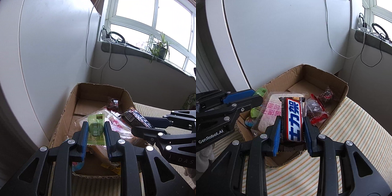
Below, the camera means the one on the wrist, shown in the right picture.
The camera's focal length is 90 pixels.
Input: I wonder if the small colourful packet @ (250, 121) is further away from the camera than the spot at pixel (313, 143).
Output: yep
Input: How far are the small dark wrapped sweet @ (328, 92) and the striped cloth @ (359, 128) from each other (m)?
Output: 0.130
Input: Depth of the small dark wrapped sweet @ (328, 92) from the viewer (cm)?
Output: 22.6
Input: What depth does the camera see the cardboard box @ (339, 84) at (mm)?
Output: 233
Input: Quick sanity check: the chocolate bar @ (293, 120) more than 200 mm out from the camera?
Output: nope
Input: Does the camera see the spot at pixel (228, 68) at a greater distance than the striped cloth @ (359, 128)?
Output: nope
